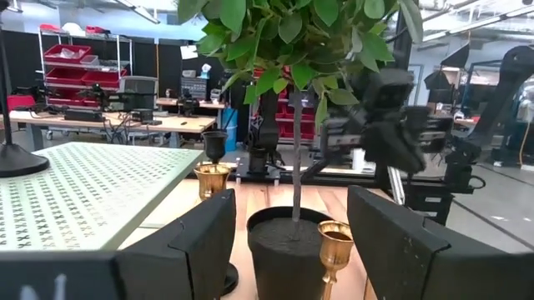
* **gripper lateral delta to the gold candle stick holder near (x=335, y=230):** Right by 42 mm.
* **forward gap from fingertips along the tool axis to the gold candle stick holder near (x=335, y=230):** 85 mm.
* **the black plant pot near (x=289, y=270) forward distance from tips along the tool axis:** 129 mm.
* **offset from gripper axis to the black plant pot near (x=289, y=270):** Right by 11 mm, down by 159 mm.
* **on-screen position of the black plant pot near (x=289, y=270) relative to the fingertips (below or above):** Below.
